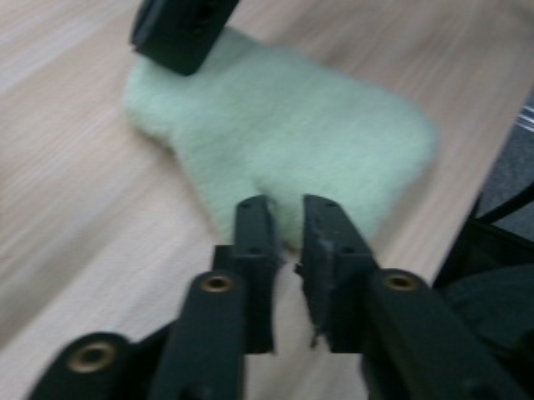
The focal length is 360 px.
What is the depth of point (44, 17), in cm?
18.5
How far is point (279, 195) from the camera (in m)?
0.110
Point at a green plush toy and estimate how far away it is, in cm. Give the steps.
Position in the image: (277, 129)
Edges: (127, 91), (394, 201)
Size in pixels = sqrt((394 - 127)^2 + (201 - 91)^2) = 289 px
Actual size ≈ 10.5 cm
Depth = focal length * actual size / size in pixels = 360 * 10.5 / 289 = 13.1 cm
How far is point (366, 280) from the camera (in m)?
0.074
